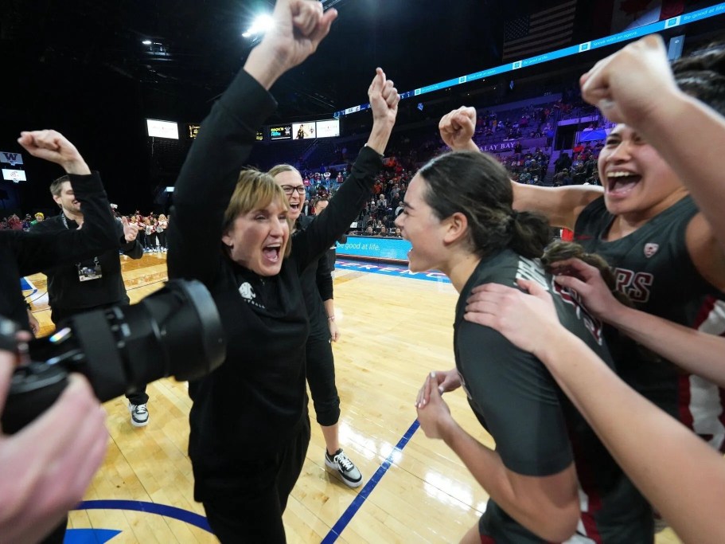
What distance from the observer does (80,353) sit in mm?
477

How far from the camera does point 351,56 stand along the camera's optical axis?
39.1ft

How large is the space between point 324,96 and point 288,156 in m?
6.62

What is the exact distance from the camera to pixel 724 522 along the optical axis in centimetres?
46

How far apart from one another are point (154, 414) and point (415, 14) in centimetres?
1168

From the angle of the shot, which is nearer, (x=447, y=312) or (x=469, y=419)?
(x=469, y=419)

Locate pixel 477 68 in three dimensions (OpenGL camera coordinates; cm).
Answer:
(406, 725, -1180)

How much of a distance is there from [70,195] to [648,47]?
3.22 metres

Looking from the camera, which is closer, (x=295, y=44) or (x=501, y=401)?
(x=501, y=401)

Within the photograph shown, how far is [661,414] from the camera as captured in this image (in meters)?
0.56

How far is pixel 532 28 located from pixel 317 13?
12.8 m

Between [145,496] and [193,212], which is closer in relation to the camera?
[193,212]

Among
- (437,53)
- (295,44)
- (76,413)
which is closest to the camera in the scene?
(76,413)

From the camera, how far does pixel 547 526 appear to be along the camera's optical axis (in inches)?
29.9

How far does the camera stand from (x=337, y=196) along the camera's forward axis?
1.50 metres

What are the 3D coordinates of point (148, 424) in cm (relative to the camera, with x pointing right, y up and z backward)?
(-182, -129, -276)

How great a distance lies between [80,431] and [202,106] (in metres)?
19.4

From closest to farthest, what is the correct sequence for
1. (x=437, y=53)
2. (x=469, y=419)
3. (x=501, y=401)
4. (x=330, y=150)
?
(x=501, y=401), (x=469, y=419), (x=437, y=53), (x=330, y=150)

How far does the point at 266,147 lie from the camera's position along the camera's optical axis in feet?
70.0

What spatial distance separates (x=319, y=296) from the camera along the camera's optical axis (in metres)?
2.29

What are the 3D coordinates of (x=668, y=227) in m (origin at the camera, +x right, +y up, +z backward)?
(1.00, 0.15, -1.10)

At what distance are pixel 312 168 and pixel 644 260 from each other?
21213 millimetres

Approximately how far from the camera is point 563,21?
32.0ft
